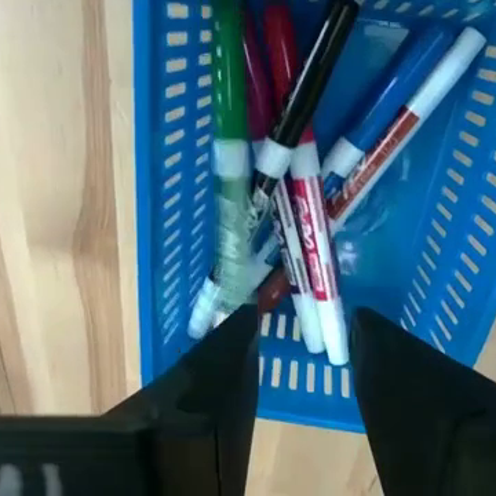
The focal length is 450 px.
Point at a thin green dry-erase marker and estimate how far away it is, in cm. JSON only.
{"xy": [230, 280], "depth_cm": 18.1}
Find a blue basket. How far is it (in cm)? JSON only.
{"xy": [478, 166], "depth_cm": 14.7}
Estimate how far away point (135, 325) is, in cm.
22.6
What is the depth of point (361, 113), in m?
0.16
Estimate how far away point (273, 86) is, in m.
0.15
